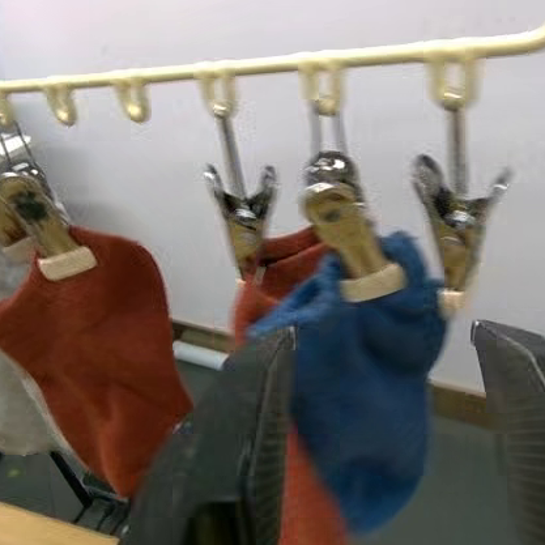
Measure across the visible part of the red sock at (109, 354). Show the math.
True size ≈ 8.1 cm
Opposite edges: (47, 402), (167, 311)
Apparent size = √((167 - 47)² + (402 - 311)²) = 151 px
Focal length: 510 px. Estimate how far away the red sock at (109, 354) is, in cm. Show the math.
Depth = focal length × true size / apparent size = 510 × 8.1 / 151 = 27.4 cm
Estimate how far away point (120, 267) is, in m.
0.255
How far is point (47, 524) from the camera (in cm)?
31.5
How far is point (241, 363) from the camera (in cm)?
8.2
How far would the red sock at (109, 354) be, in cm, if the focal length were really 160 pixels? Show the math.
Depth = focal length × true size / apparent size = 160 × 8.1 / 151 = 8.6 cm
